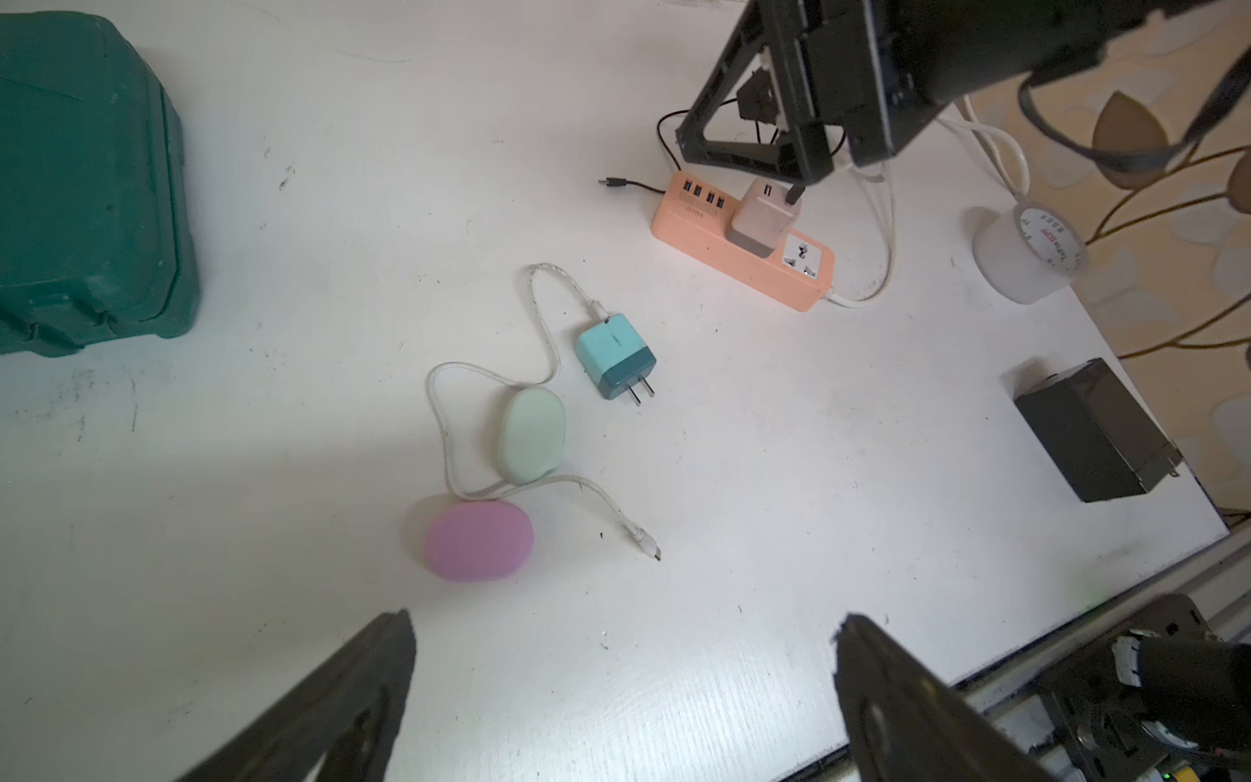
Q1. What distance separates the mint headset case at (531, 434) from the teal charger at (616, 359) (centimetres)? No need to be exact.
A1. 7 centimetres

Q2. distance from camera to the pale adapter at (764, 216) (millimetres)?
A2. 323 millimetres

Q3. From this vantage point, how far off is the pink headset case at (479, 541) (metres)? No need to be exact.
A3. 0.24 metres

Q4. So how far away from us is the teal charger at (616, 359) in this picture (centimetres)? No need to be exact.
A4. 30 centimetres

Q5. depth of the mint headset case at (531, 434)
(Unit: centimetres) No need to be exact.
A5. 27 centimetres

